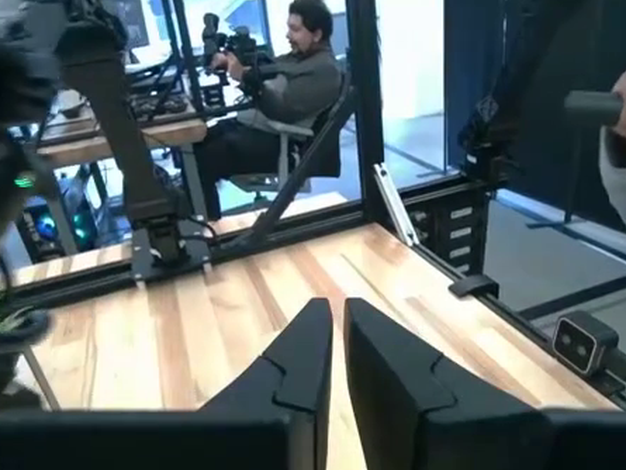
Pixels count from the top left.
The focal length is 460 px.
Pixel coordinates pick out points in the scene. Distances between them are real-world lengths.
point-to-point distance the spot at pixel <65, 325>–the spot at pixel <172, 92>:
1.76 m
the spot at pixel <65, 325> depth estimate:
0.63 m
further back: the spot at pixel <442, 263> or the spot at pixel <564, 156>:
the spot at pixel <564, 156>
